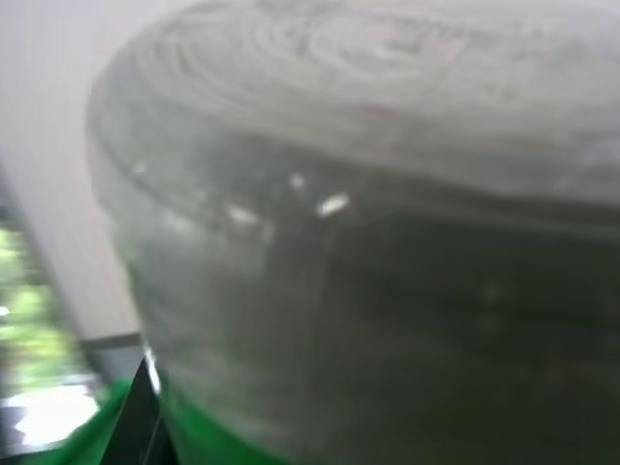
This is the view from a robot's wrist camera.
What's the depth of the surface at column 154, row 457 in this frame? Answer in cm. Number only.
7.0
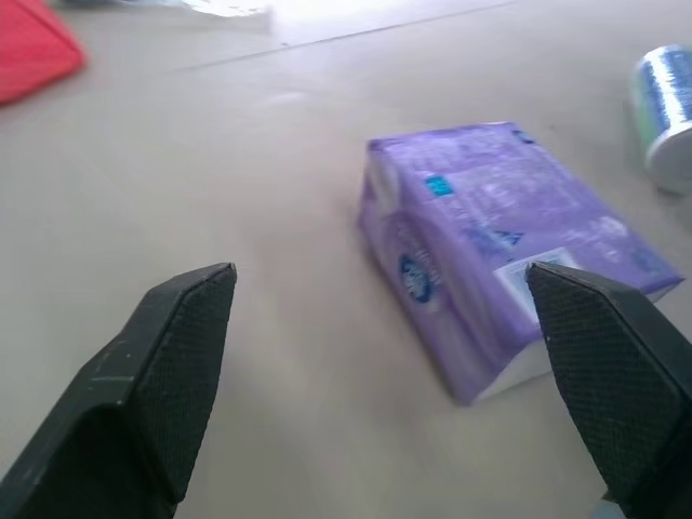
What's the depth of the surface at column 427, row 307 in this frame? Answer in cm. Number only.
17.3
